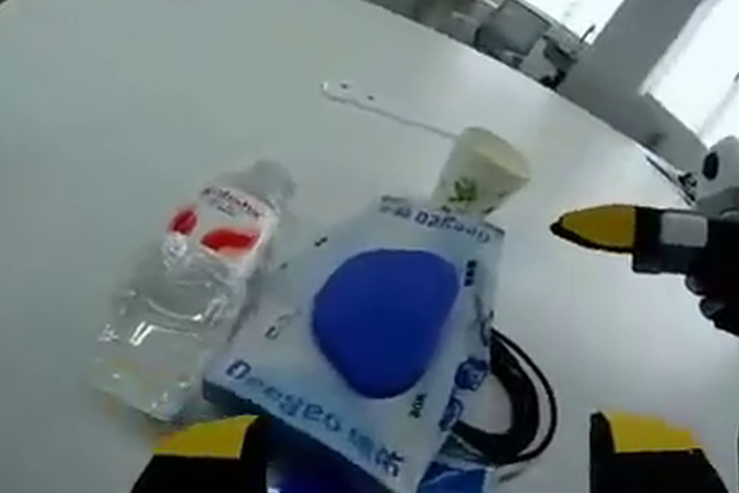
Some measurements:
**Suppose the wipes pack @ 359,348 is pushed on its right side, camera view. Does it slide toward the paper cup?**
no

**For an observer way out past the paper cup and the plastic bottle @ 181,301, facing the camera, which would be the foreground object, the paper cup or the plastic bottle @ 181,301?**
the paper cup

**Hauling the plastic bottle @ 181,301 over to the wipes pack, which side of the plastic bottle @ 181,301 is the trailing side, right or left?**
left

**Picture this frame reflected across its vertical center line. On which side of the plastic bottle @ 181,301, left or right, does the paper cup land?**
left

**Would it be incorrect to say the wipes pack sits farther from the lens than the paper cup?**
yes

